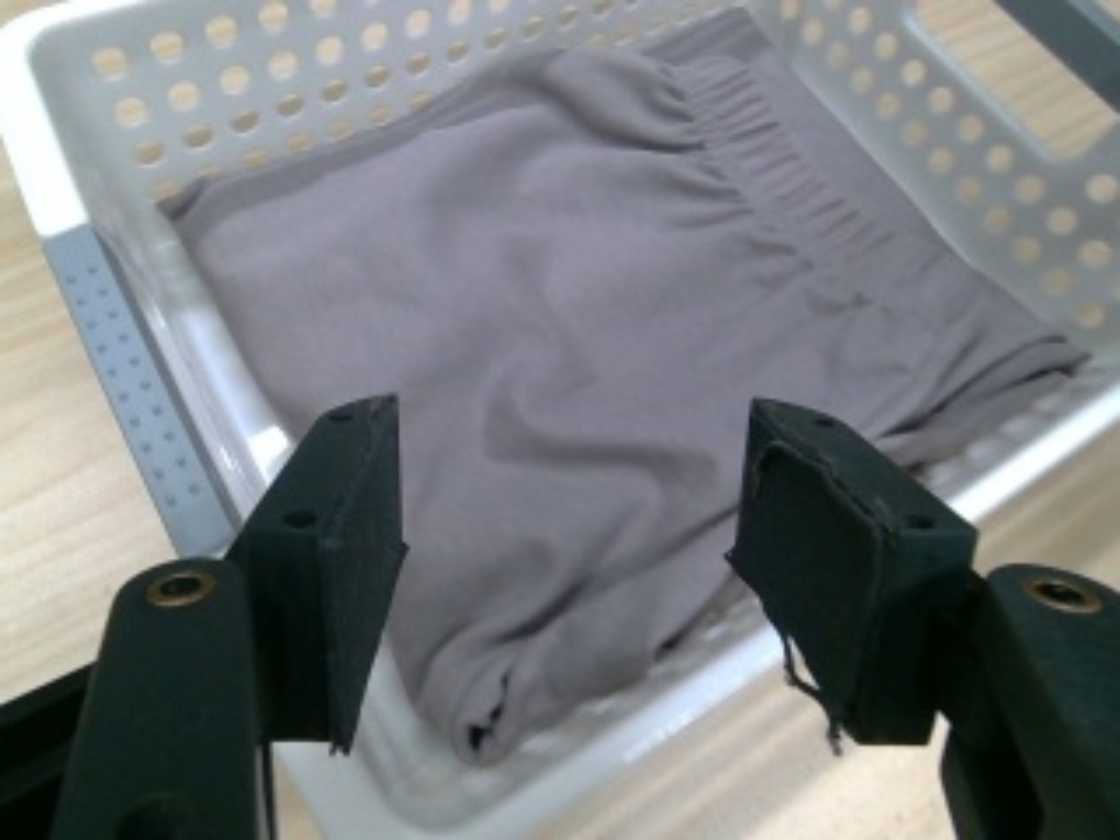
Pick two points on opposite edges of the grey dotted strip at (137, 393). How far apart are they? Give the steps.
Actual span: about 1.1 cm
Endpoints: (113, 405), (167, 379)
Span in the image = sqrt((167 - 113)^2 + (405 - 379)^2) = 60 px
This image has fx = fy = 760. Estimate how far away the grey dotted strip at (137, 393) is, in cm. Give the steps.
Distance = focal length * actual span / span in the image = 760 * 1.1 / 60 = 13.9 cm
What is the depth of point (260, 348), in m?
0.230
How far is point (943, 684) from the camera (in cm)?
7.5
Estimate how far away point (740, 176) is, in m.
0.270
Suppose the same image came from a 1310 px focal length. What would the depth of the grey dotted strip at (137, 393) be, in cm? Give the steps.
Distance = focal length * actual span / span in the image = 1310 * 1.1 / 60 = 24.0 cm
